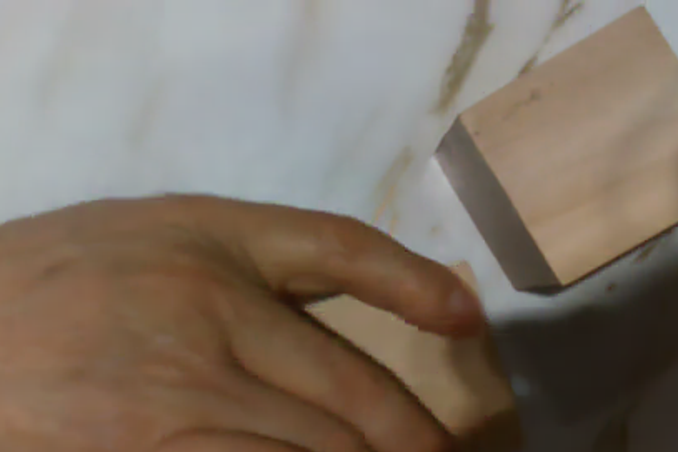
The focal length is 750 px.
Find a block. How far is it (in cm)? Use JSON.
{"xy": [588, 157], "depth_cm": 21.2}
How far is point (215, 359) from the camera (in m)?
0.191
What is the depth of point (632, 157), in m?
0.211
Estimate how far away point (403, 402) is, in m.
0.215
